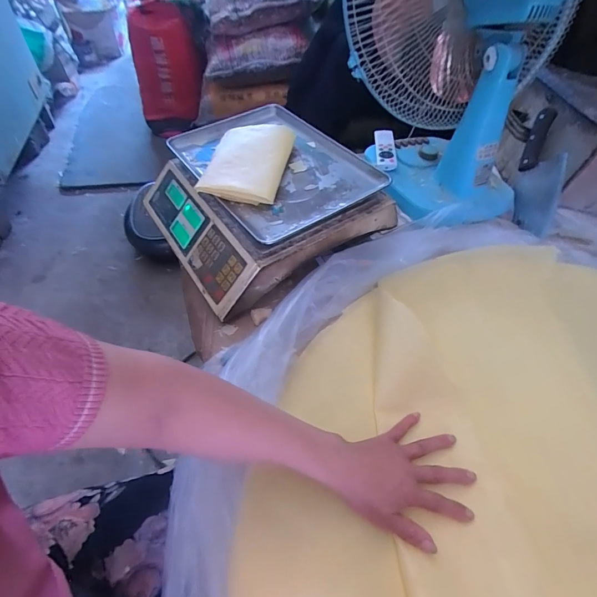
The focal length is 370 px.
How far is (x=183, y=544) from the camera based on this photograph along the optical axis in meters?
0.376

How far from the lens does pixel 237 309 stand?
52.9cm

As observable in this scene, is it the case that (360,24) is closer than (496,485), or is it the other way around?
(496,485)

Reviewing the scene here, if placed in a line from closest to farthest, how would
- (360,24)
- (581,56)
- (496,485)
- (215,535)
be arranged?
(215,535)
(496,485)
(360,24)
(581,56)

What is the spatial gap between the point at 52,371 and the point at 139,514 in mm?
283

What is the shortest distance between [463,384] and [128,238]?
115.4cm

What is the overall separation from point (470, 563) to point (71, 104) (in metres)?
2.471

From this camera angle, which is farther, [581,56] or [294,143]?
[581,56]

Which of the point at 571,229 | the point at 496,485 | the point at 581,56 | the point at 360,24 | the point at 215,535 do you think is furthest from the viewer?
the point at 581,56

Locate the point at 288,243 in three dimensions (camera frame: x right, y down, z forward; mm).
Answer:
(-14, -78, 528)

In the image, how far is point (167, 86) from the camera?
1.568 metres

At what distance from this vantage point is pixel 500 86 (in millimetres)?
573

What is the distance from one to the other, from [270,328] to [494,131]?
0.502 m

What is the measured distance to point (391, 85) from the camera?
65.6cm

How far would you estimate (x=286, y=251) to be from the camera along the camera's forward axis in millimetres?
523

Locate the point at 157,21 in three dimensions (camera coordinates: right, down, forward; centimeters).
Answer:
(-54.8, -107.4, 143.4)

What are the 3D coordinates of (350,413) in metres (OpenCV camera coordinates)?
(0.066, 0.145, 0.466)

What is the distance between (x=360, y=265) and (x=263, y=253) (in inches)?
6.57

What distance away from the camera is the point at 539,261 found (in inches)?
24.69

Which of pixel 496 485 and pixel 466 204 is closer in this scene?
pixel 496 485

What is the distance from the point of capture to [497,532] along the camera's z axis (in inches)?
15.75

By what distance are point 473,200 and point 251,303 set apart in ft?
1.474

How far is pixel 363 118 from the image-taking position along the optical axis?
4.343 ft
